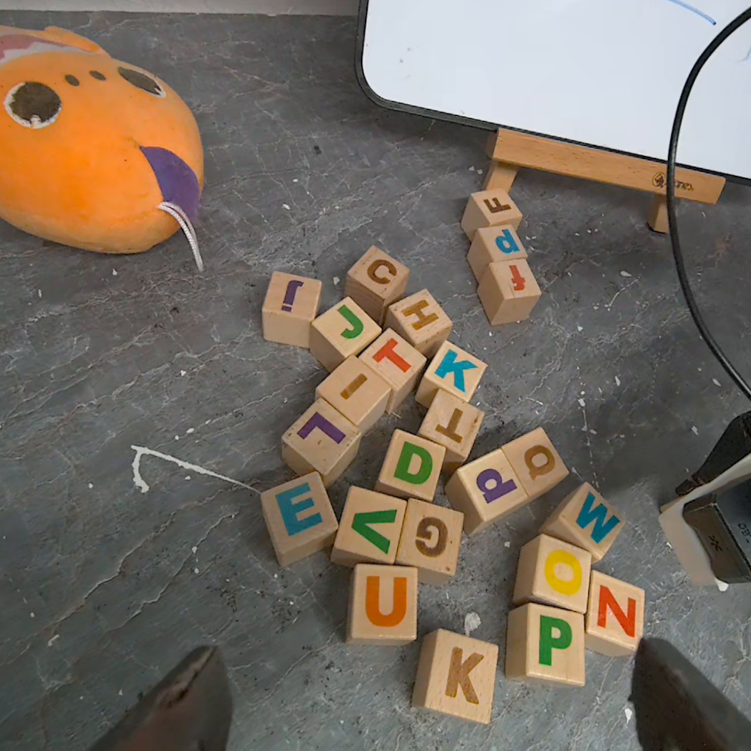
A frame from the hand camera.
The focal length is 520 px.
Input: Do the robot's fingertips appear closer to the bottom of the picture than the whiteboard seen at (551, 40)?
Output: Yes.
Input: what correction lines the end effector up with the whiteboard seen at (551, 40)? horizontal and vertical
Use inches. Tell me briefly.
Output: Move the gripper 3.3 inches right and 5.0 inches up.
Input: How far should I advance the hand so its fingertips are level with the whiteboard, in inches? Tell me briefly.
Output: Looks like 13.9 inches.
